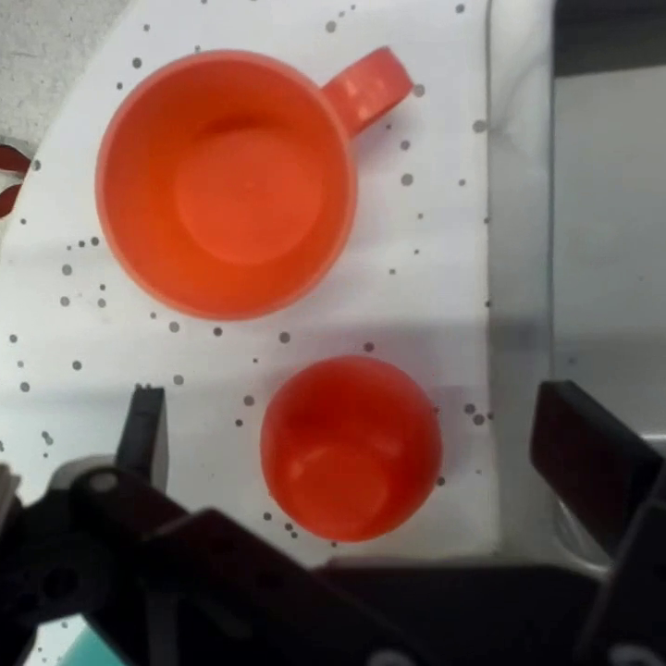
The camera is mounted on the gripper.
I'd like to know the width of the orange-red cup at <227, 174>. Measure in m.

0.06 metres.

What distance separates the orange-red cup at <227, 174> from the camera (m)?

0.19 metres.

